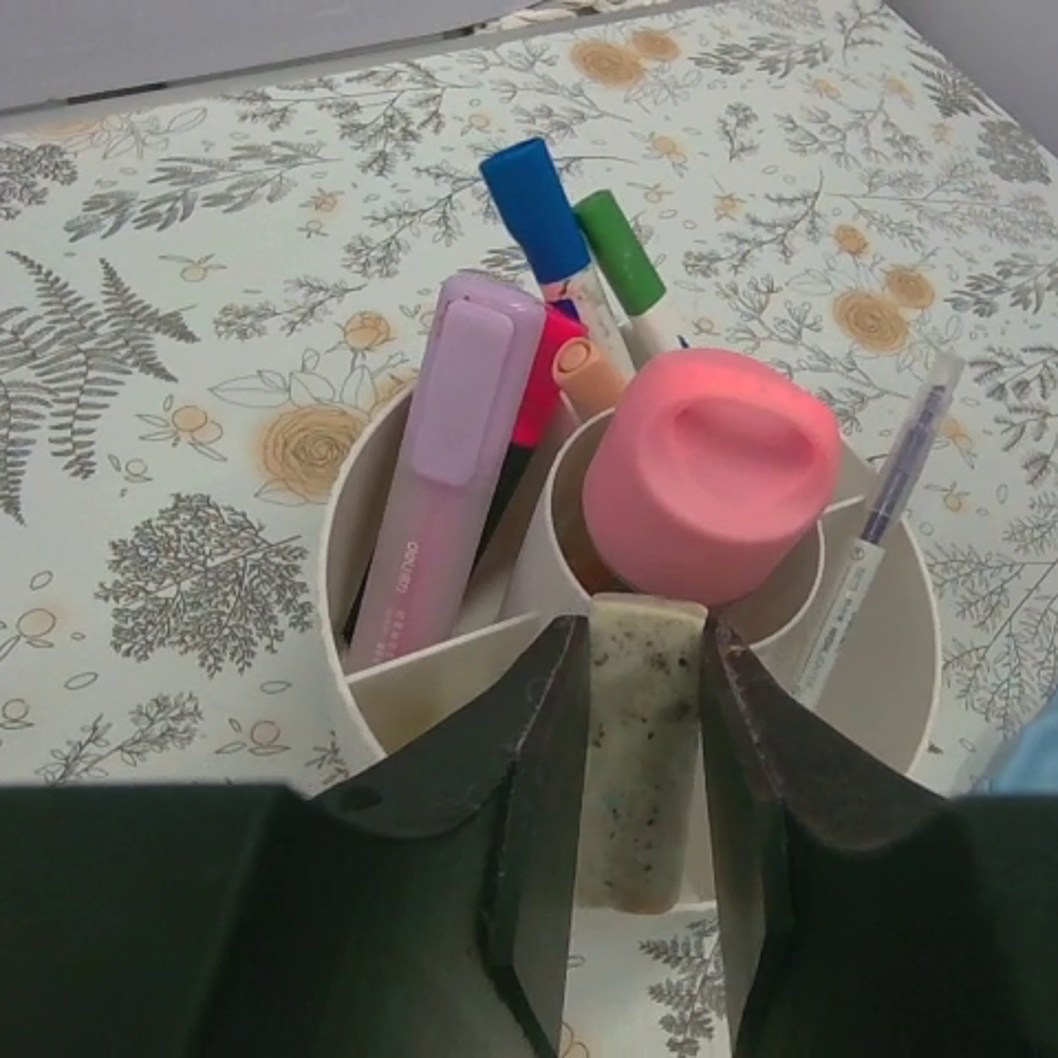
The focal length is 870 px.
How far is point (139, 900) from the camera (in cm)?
3.1
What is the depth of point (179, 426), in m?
0.288
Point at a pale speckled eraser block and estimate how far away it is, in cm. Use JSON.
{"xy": [646, 640], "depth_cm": 14.4}
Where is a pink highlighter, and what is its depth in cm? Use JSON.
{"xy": [483, 340], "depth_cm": 16.7}
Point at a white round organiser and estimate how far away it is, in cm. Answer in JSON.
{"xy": [880, 695], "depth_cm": 22.4}
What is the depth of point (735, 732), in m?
0.096
